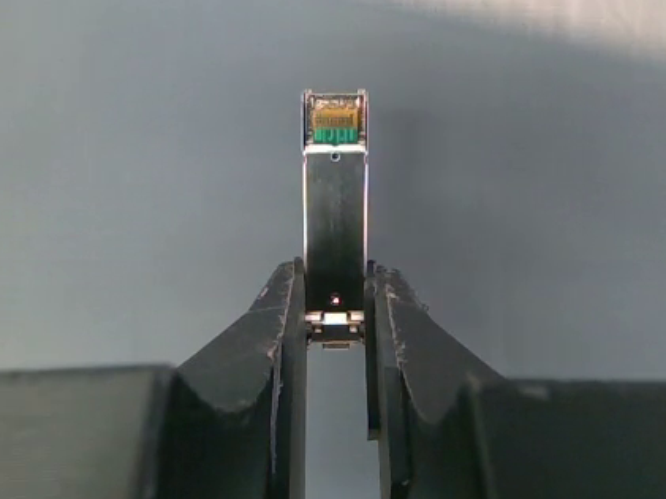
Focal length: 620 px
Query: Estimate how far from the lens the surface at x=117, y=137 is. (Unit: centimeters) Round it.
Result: about 22 centimeters
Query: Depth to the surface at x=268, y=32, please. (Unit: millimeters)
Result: about 221 millimeters
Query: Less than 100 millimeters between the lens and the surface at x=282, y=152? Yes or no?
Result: no
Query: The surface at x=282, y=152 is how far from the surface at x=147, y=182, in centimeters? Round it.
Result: about 5 centimeters
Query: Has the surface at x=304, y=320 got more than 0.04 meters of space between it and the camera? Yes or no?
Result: yes
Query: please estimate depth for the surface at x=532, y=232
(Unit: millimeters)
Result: about 230 millimeters
